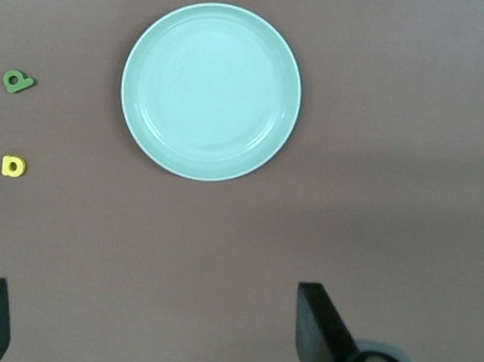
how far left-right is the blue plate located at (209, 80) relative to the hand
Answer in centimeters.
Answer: Approximately 3.8 centimeters right.
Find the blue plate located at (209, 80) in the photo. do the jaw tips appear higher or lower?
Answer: The jaw tips are lower in the photo.
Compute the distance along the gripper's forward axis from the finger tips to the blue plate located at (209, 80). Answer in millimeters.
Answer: Close to 401 millimeters.
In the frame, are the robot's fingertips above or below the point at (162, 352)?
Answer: In the frame, the robot's fingertips are above the point at (162, 352).
